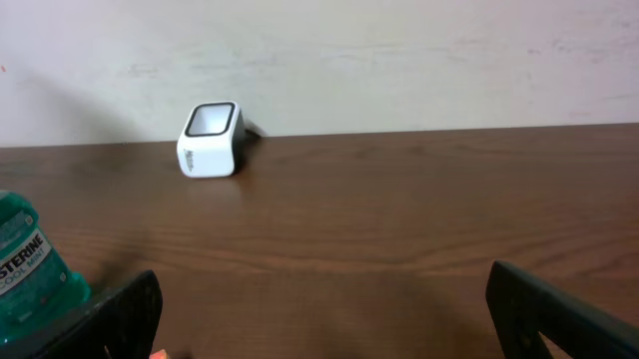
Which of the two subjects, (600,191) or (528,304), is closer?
(528,304)

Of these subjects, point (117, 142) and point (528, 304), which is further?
point (117, 142)

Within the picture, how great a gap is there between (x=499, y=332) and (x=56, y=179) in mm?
691

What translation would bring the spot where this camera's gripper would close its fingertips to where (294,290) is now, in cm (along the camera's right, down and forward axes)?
(-2.1, 7.3, 21.4)

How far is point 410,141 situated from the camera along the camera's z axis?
0.56 metres

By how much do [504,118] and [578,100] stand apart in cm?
11.5

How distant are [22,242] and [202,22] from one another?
42.6cm

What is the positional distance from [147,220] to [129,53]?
0.33 meters

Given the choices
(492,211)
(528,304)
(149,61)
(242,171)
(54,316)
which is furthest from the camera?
(149,61)

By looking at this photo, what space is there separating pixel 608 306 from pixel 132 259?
1.509ft

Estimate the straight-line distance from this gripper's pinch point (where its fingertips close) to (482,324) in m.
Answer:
0.23

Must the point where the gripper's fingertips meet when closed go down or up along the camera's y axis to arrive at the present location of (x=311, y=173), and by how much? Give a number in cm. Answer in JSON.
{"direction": "up", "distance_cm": 4.3}

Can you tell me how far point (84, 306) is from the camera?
7.1 centimetres

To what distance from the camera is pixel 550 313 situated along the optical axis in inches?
2.77

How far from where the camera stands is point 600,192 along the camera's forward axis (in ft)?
1.28

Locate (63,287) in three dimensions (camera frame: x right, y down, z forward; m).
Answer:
(-0.214, 0.093, 0.271)

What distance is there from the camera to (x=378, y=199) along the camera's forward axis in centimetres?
42.3

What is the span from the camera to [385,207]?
40.7 cm

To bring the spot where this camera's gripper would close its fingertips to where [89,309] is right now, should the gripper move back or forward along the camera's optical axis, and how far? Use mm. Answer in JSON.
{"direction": "back", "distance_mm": 26}

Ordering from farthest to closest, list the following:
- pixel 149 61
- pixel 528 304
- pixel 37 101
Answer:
pixel 37 101 > pixel 149 61 > pixel 528 304

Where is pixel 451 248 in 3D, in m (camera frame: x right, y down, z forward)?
(0.141, 0.074, 0.336)

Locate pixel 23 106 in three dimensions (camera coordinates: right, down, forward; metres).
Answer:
(-0.593, -0.146, 0.650)

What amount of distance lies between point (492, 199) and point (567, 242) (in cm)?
9.0

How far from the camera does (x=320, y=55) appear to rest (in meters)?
0.54

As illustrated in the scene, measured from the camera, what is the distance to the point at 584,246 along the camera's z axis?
0.32 meters

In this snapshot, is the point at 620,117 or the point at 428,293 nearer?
the point at 428,293

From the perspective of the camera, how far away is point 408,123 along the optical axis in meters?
0.58
